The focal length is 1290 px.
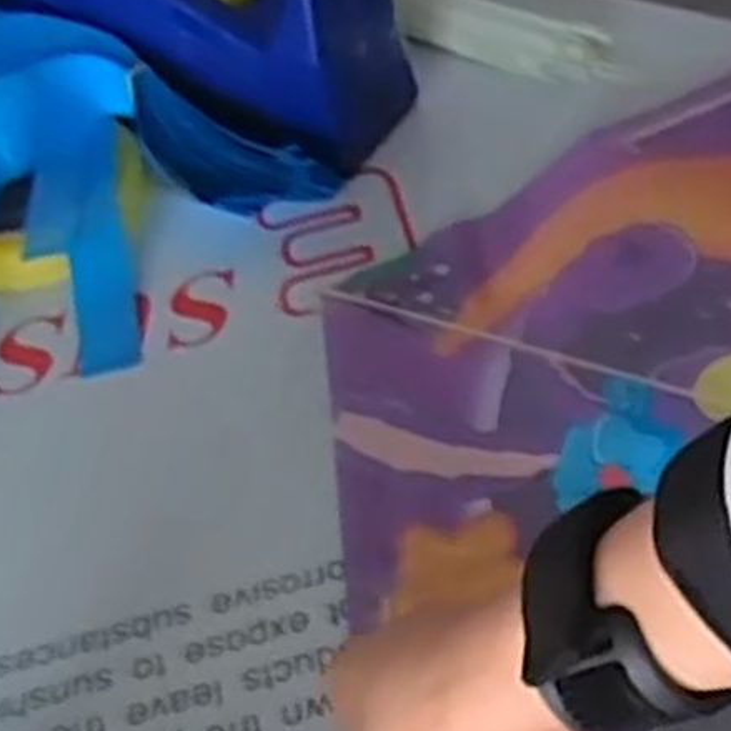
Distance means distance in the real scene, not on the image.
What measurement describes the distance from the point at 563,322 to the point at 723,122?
155 mm

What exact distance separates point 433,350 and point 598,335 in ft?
0.24

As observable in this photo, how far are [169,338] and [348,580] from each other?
0.550 ft

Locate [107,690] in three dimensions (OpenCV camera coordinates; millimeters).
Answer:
(-95, 121, 489)

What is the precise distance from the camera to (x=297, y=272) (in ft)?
2.07

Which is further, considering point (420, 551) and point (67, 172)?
point (67, 172)

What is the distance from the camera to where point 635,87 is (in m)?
0.69

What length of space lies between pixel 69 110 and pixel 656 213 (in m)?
0.30

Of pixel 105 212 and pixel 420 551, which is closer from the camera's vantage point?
pixel 420 551

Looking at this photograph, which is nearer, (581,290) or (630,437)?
(630,437)

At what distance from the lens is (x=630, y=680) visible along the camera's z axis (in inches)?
10.72

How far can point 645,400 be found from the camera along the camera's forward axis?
523 mm

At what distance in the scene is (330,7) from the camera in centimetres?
62.0

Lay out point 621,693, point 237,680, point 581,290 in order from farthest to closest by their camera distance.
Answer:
point 581,290
point 237,680
point 621,693

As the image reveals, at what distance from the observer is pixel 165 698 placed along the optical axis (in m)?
0.48

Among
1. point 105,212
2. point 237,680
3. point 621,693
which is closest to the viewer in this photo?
point 621,693

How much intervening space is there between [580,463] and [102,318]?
246 millimetres

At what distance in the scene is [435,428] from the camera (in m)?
0.54

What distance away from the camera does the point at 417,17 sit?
2.398 feet

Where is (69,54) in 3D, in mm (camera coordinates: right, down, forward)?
(-145, -154, 680)

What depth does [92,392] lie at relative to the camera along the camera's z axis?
611mm

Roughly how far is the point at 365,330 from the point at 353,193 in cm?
10.0

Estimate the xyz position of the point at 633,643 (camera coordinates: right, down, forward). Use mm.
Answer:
(58, 60, 272)
